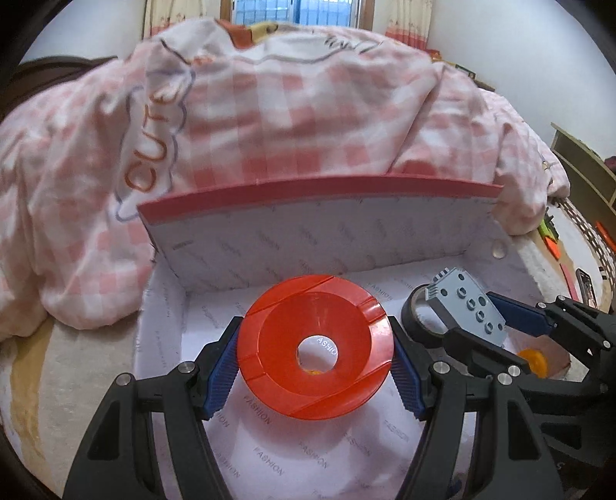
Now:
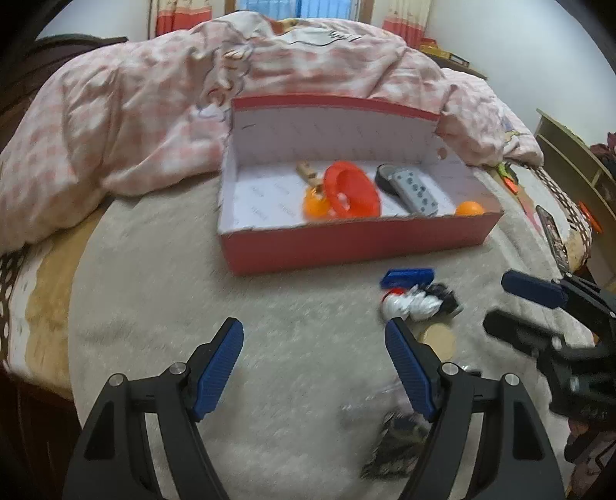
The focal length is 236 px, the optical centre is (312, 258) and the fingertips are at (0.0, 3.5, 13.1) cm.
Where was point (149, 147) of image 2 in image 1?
[66, 268]
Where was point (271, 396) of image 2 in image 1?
out of view
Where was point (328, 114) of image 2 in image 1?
[323, 210]
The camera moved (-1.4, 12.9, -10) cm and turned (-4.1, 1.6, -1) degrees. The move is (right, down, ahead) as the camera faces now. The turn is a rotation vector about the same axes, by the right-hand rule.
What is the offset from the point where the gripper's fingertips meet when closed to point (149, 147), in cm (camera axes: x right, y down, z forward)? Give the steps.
Same point in image 1: (66, 268)
Lens distortion: too large to triangulate
Estimated depth ≈ 20.5 cm
Right of the camera ≈ -19.2 cm
Down from the camera ≈ -13.0 cm
From the fingertips = (right, down, depth) - fingertips = (-19.2, -13.0, 20.5) - (0.0, 3.5, 13.1) = (-19.2, -16.5, 7.4) cm
Between the fingers? no
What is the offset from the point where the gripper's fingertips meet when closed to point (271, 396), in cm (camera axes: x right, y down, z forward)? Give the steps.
Same point in image 1: out of view, so can't triangulate
Estimated depth ≈ 12.9 cm
Right of the camera ≈ -2.6 cm
Down from the camera ≈ 8.8 cm
From the fingertips = (right, down, depth) - fingertips = (-2.6, 8.8, 12.9) - (0.0, 3.5, 13.1) = (-2.6, 5.3, -0.2) cm
Between the fingers? no
